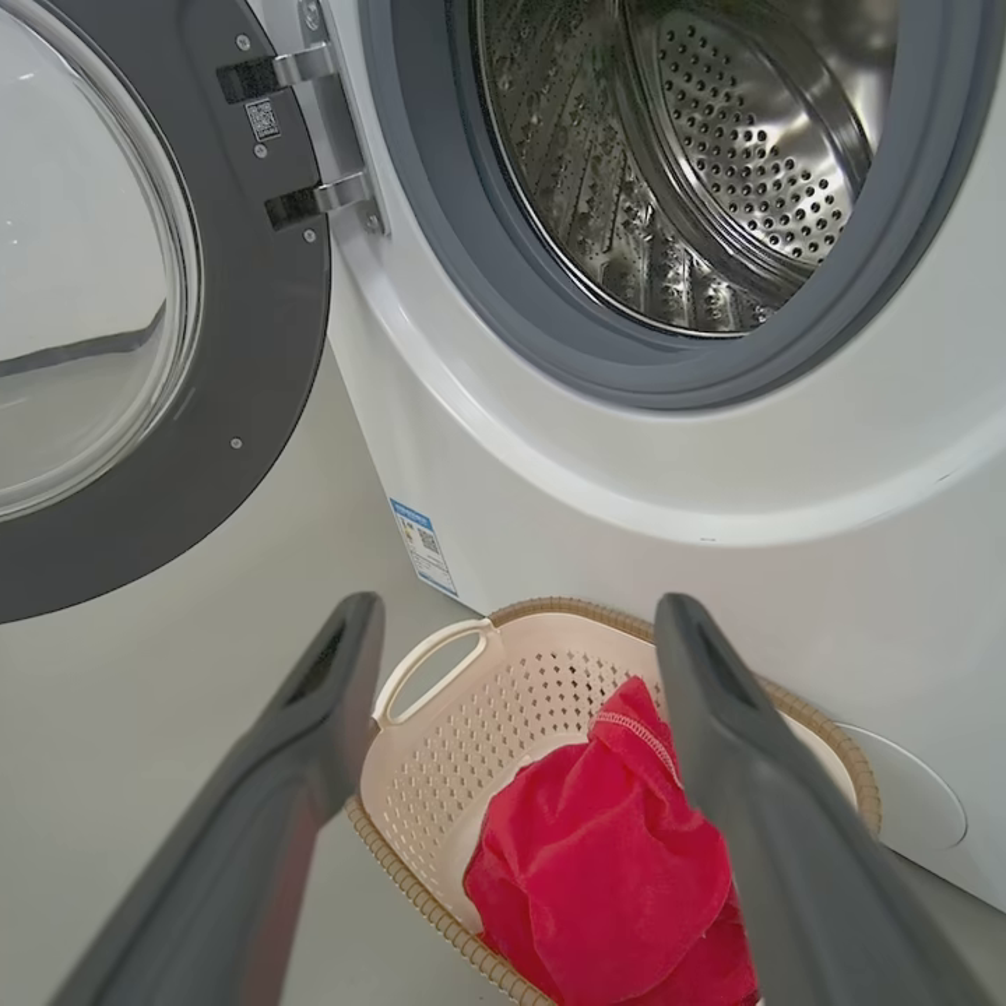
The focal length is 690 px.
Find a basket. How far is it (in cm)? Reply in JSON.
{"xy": [562, 647], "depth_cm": 54.0}
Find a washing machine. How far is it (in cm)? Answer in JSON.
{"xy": [841, 305], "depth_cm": 29.6}
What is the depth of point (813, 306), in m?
0.303
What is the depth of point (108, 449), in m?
0.453
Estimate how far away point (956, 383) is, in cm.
27.7
